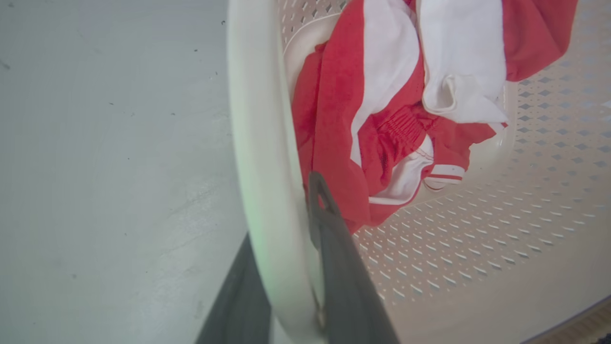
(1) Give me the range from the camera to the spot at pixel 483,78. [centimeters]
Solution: About 19.6 cm from the camera.
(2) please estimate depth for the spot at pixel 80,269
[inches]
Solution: Somewhere near 8.3 in.
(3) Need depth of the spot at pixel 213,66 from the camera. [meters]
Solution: Its depth is about 0.214 m.
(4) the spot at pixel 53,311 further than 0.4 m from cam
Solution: no
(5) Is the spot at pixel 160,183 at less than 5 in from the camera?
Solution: no
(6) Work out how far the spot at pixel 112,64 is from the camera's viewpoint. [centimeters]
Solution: Somewhere near 20.3 cm.
